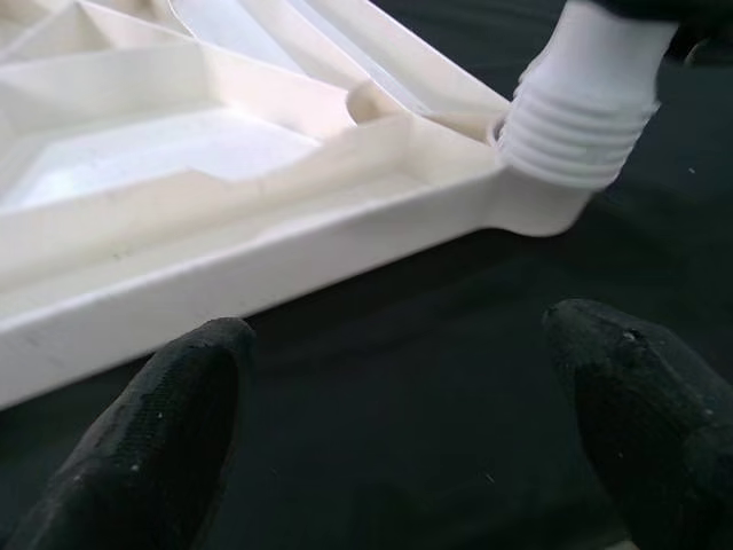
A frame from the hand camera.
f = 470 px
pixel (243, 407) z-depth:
8.9 cm
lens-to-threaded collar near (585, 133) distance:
16.4 cm
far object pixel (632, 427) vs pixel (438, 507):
pixel (438, 507)
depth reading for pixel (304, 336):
17.2 cm
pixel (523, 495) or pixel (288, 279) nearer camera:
pixel (523, 495)
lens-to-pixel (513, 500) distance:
13.8 cm
